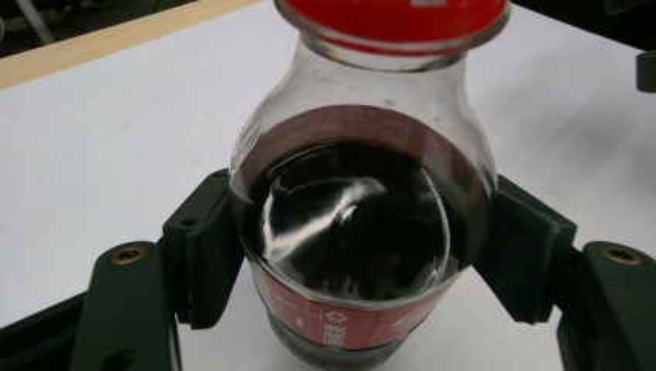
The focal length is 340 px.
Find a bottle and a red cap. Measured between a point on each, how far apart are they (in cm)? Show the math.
Bottle: pixel (362, 175), depth ≈ 6.7 cm
Red cap: pixel (384, 20), depth ≈ 4.9 cm
Offset in the image plane ≈ 2.2 cm
Depth offset = 6.7 - 4.9 = 1.8 cm
Total distance = √(offset in the image plane² + depth offset²) = √(2.2² + 1.8²) = 2.8 cm
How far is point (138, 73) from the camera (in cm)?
31.0
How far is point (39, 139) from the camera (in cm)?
25.3
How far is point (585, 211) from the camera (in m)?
0.235
